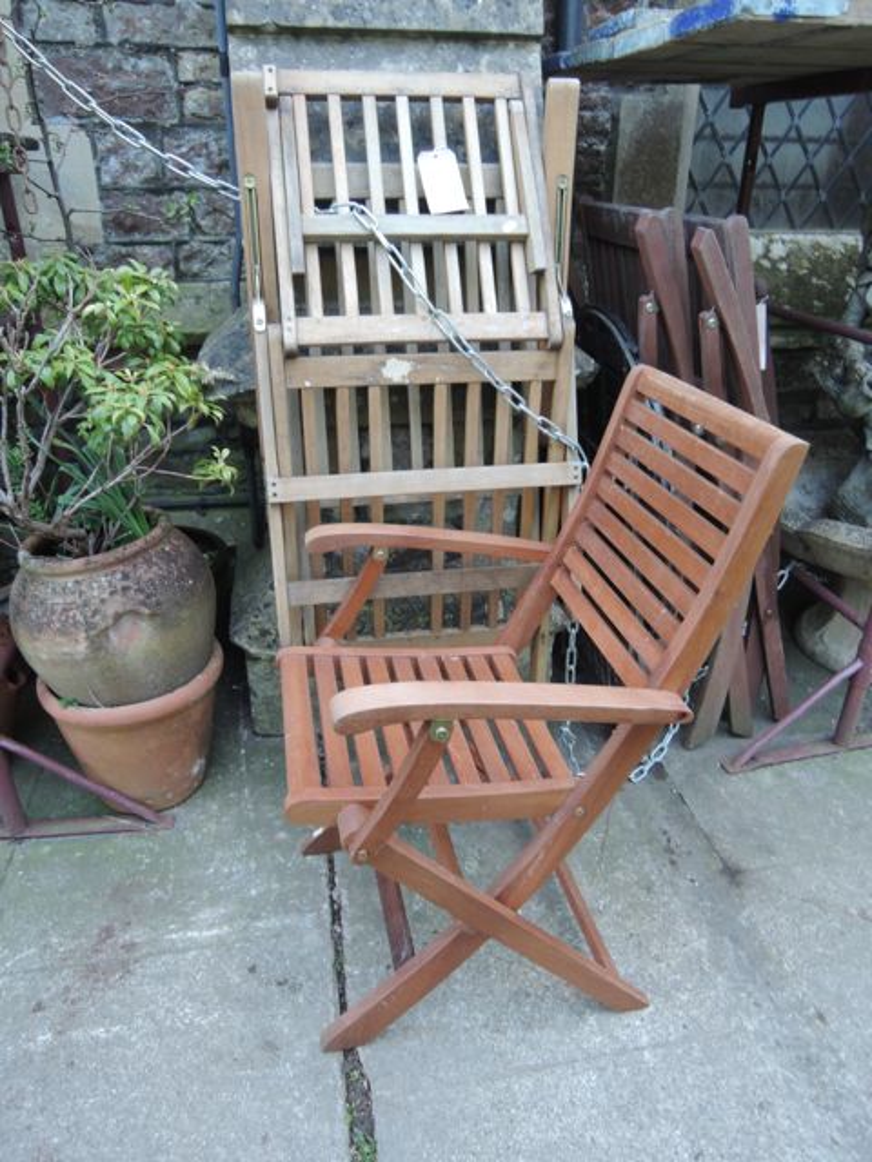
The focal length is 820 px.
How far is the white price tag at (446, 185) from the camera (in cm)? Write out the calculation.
Edges: (433, 149), (449, 214)
Real span ≈ 16.7 cm
Apparent span = √((449 - 433)² + (214 - 149)²) = 67 px
Depth = focal length · real span / apparent span = 820 · 16.7 / 67 = 204.4 cm
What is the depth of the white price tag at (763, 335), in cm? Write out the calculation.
Edges: (760, 299), (764, 371)
Real span ≈ 19.0 cm
Apparent span = √((764 - 760)² + (371 - 299)²) = 72 px
Depth = focal length · real span / apparent span = 820 · 19.0 / 72 = 216.4 cm
